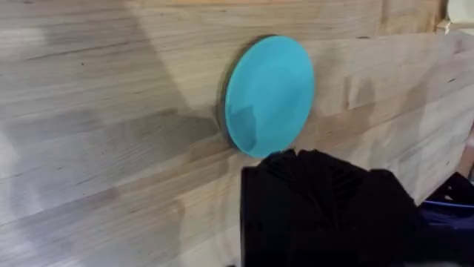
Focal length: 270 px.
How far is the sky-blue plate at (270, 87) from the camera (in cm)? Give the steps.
True span: about 11.4 cm
Edge pixels: (249, 155), (288, 38)
Span in the image = sqrt((288 - 249)^2 + (155 - 38)^2) = 123 px
Distance from the camera = focal length * true span / span in the image = 270 * 11.4 / 123 = 25.0 cm
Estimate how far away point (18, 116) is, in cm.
14.9
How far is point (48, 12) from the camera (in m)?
0.14
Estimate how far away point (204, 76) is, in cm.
21.2
